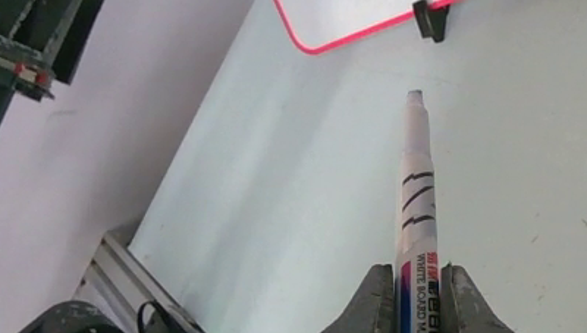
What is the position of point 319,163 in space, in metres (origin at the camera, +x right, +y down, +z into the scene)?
(0.027, -0.003, 0.613)

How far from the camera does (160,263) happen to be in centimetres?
76.6

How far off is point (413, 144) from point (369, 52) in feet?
1.505

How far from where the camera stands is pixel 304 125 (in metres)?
0.652

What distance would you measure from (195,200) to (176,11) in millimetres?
260

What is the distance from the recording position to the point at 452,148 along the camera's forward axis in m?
0.489

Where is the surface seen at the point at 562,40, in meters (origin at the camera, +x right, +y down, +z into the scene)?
(0.199, -0.095, 0.445)

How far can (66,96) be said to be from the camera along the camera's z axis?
2.704 ft

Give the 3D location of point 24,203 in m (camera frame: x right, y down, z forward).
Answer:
(-0.316, 0.046, 0.835)

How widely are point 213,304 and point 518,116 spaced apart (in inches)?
14.46

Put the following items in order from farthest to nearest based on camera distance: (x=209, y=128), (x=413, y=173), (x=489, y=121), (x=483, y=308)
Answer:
1. (x=209, y=128)
2. (x=489, y=121)
3. (x=413, y=173)
4. (x=483, y=308)

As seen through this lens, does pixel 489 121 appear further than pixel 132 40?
No

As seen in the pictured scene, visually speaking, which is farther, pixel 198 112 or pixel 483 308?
pixel 198 112

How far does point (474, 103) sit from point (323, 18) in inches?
7.61

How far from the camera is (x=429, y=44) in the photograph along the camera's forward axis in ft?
1.819

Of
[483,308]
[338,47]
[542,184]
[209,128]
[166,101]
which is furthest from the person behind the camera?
[166,101]

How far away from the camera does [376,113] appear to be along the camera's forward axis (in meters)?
0.574

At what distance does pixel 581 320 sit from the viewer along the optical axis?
1.171 feet

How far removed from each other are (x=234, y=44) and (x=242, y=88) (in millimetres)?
83

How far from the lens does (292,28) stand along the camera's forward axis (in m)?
0.648

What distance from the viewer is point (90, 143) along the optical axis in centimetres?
85.3

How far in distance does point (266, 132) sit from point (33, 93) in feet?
0.840

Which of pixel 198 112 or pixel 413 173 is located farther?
pixel 198 112
